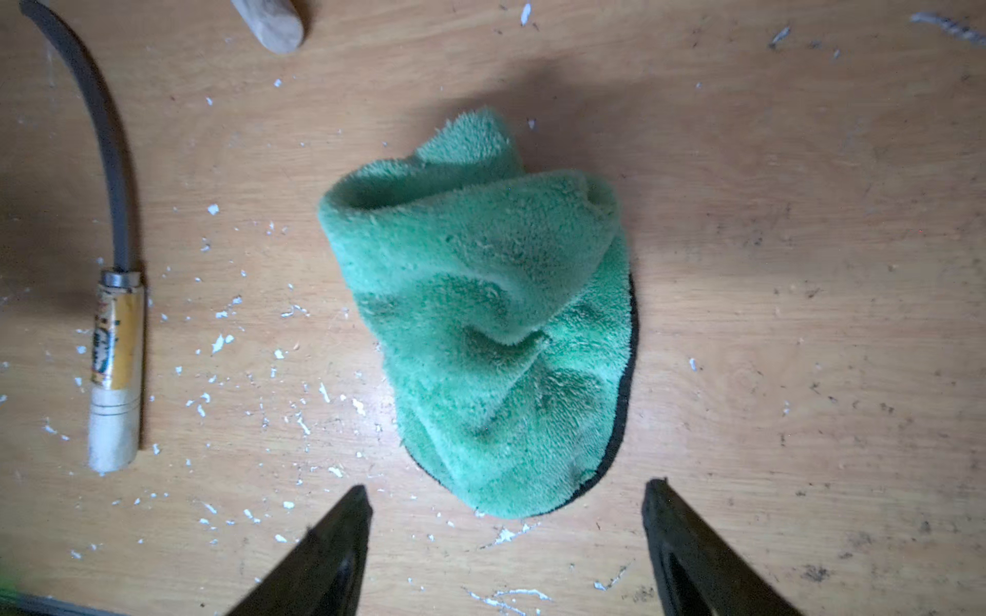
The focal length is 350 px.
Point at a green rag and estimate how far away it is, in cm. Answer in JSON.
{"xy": [480, 320], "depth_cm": 11.4}
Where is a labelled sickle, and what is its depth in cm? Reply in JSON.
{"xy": [115, 363], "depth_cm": 23.3}
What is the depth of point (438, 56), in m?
0.172
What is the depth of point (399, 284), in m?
0.113
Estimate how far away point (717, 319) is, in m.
0.168
